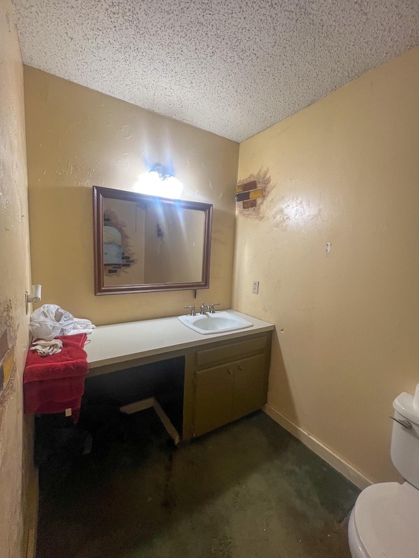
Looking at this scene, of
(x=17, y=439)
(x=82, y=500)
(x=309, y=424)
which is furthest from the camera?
(x=309, y=424)

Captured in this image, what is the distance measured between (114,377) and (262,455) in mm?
1194

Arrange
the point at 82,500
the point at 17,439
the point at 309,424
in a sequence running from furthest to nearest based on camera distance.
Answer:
the point at 309,424 > the point at 82,500 > the point at 17,439

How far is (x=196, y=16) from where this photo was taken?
3.32 feet

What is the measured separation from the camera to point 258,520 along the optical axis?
1223 millimetres

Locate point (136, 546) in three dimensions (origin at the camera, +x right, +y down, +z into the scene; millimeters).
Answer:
(-332, 1221, 1080)

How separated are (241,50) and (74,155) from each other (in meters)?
1.14

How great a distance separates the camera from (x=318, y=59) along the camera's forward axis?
1.21 metres

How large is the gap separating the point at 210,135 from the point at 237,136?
239 mm

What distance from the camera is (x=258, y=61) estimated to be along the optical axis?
1235 millimetres

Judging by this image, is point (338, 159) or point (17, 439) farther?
point (338, 159)

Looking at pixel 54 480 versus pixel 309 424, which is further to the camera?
pixel 309 424

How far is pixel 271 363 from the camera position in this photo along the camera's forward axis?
195 cm

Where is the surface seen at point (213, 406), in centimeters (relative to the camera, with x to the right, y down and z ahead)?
(3, 90, 168)

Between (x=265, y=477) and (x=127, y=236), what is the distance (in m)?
1.80

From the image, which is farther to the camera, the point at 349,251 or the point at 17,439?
the point at 349,251

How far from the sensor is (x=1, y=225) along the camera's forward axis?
69 centimetres

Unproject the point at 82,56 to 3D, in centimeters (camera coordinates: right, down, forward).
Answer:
(-68, -120, 125)

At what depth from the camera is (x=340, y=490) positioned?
139 cm

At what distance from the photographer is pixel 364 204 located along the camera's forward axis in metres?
1.34

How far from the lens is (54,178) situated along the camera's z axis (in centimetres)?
146

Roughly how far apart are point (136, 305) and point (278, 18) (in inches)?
70.8

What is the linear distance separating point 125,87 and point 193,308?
5.29ft
